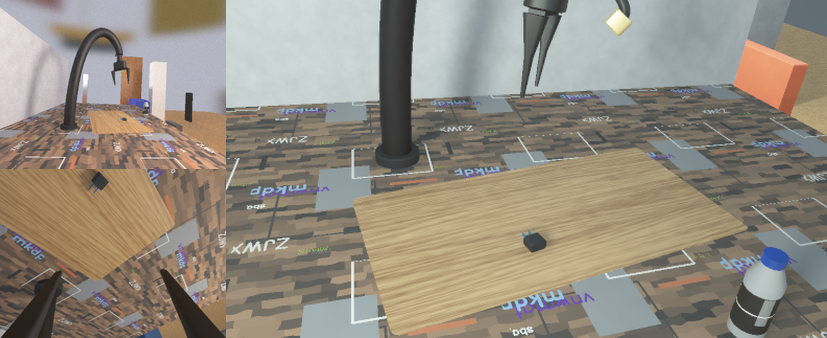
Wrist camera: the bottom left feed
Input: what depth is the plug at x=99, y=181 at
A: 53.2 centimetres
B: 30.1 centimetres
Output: B
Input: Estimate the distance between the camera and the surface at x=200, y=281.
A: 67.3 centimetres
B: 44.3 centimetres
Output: A
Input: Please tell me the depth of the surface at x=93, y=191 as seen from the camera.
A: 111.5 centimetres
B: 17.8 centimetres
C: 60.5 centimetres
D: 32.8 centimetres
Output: D
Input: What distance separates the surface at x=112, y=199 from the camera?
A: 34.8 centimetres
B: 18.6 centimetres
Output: A
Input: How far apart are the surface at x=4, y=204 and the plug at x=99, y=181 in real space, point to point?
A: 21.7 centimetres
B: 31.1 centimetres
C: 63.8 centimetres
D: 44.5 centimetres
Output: A
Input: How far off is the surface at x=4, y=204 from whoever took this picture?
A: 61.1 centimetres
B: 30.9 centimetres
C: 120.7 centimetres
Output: B
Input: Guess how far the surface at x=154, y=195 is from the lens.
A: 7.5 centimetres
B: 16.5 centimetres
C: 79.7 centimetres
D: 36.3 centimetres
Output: D
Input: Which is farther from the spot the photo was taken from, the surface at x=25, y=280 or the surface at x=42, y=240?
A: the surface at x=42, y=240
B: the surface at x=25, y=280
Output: B
